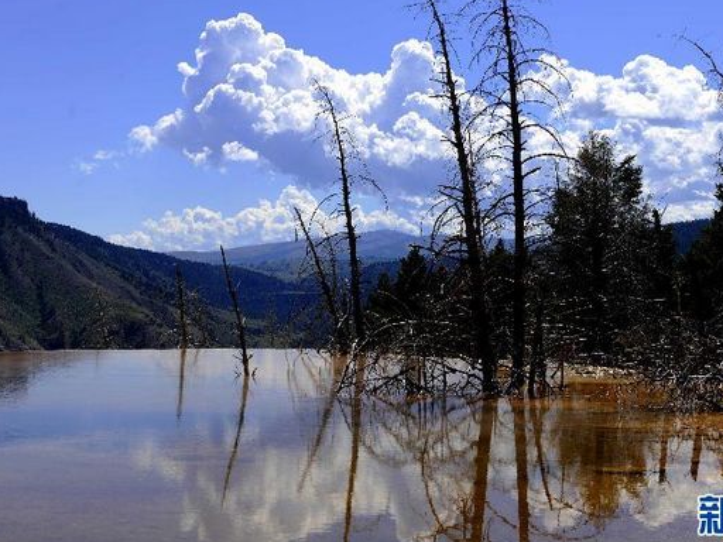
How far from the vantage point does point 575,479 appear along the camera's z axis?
861cm

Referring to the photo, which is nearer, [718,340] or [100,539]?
[100,539]

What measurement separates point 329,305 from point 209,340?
35.5 feet

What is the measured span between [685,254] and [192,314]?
28029 mm

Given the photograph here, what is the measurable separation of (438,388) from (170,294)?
19046mm

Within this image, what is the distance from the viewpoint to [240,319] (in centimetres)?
2273

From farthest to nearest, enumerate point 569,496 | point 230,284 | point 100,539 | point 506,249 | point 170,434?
point 230,284 → point 506,249 → point 170,434 → point 569,496 → point 100,539

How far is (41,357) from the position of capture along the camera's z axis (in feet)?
79.8

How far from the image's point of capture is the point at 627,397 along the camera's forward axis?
630 inches

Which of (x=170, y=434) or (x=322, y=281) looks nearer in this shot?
(x=170, y=434)

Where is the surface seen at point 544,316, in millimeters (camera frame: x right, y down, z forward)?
(3668, 921, 17235)

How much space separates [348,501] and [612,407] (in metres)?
8.05

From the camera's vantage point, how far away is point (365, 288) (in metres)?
26.6

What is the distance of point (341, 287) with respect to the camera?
2652 centimetres

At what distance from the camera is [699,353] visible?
13.6 meters

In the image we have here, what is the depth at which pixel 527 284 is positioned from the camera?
16.0 metres

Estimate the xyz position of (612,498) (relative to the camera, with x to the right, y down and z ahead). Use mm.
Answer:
(2263, 2058, 7786)

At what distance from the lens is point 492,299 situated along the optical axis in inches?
699

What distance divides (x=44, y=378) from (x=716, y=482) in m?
14.6

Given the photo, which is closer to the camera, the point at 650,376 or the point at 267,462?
the point at 267,462

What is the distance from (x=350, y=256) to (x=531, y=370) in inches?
417

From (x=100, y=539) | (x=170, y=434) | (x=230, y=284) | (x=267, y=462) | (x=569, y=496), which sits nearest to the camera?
(x=100, y=539)

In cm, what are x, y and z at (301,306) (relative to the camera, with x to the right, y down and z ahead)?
(-170, 102, 2442)
